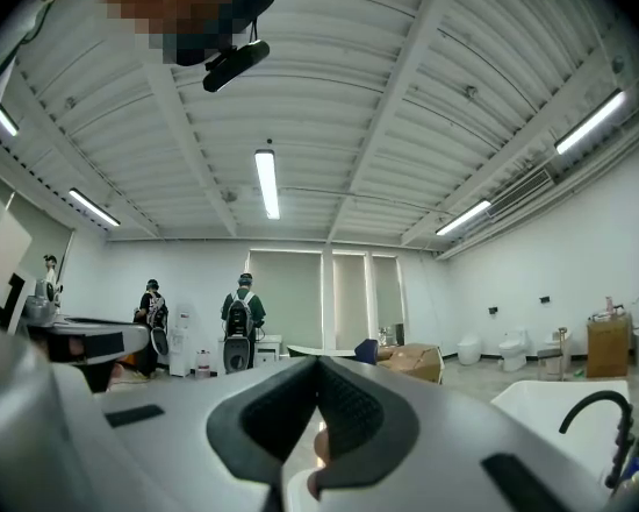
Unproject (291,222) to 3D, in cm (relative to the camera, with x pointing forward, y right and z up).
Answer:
(344.9, -56.3, 66.2)

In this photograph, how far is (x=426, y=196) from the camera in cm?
263.6

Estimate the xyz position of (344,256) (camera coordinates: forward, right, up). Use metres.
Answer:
(4.108, 0.590, -0.011)

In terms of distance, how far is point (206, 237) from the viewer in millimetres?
3290

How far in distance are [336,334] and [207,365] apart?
259.1 cm

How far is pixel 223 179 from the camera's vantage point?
7.378 ft

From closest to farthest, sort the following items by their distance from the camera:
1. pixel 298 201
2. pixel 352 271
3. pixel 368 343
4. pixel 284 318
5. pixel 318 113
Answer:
1. pixel 318 113
2. pixel 368 343
3. pixel 298 201
4. pixel 284 318
5. pixel 352 271

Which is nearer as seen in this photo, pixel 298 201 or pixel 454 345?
pixel 298 201

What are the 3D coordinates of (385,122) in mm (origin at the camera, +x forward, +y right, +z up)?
(1389, 602, 1253)

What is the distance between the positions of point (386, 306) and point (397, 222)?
1900mm

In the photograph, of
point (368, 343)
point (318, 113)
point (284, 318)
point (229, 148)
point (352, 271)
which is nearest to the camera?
point (318, 113)

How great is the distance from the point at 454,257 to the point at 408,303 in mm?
1911

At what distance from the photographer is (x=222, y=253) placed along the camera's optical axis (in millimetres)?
3480

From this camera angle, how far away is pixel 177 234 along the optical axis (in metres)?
3.209

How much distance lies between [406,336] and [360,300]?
1.398 m

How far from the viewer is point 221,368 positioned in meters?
2.278

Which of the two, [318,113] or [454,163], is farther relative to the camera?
[454,163]

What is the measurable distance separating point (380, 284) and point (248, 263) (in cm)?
304.7

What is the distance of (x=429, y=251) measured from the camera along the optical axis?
4.427 meters

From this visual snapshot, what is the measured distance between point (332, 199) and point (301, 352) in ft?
8.093

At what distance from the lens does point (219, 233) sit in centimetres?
335.0

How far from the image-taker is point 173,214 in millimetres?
2823

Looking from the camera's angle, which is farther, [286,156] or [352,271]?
[352,271]
